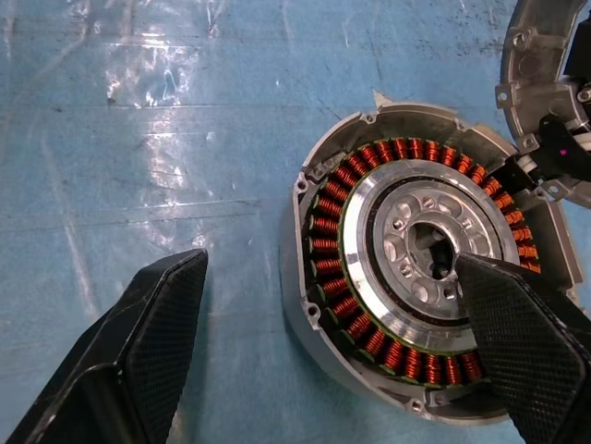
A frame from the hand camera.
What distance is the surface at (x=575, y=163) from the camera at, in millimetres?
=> Approximately 106 millimetres.
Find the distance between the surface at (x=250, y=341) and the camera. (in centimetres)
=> Approximately 11.3 centimetres.
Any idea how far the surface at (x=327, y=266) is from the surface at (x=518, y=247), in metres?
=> Approximately 0.064 metres.
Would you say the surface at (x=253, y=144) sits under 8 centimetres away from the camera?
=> No.
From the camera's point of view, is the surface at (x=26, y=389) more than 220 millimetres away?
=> No.
